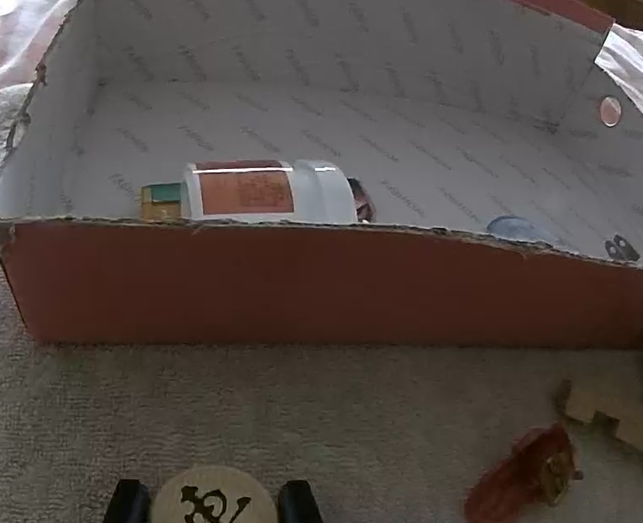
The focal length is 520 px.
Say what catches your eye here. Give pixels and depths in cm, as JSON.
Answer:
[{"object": "red cardboard box", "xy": [350, 293], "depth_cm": 13.2}, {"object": "orange label", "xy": [270, 192], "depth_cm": 13.1}, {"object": "red toy", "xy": [524, 478], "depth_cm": 12.4}]

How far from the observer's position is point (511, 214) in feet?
0.73

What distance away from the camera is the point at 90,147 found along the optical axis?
19.7 centimetres

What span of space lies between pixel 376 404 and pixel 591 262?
0.07 metres

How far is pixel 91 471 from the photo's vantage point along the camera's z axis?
110mm

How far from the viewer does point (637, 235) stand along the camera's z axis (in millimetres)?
242

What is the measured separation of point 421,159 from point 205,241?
149 millimetres

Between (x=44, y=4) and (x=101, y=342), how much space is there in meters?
0.34

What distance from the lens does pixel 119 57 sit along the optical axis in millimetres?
231

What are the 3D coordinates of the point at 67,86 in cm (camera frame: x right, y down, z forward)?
(-9.1, -7.1, 17.2)

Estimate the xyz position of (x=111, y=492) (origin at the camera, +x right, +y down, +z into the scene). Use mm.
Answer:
(-50, 55, 108)

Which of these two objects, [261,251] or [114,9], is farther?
[114,9]

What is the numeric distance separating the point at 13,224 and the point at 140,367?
0.181 ft

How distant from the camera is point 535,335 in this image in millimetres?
162

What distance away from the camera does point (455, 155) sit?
0.807 feet

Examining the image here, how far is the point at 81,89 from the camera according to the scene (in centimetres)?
19.5

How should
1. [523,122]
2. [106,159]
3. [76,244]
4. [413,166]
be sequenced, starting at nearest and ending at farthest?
[76,244] < [106,159] < [413,166] < [523,122]

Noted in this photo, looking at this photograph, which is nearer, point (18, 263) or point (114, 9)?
point (18, 263)
